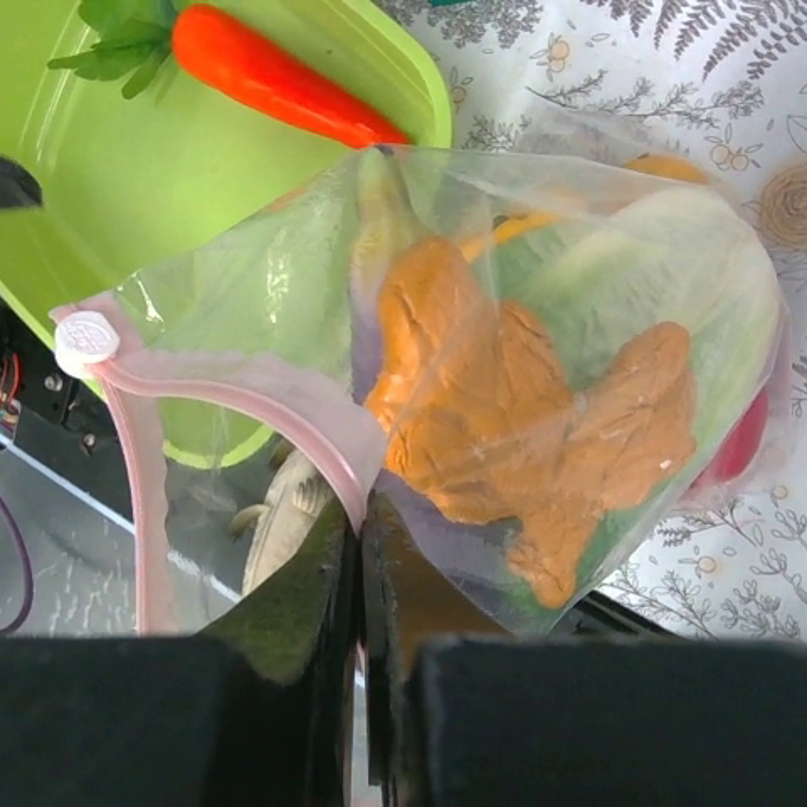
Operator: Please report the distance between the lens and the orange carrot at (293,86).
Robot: about 0.437 m
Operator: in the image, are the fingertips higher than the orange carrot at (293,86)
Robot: no
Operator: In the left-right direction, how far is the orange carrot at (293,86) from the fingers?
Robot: left by 0.043 m
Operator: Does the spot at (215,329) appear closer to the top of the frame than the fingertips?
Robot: yes
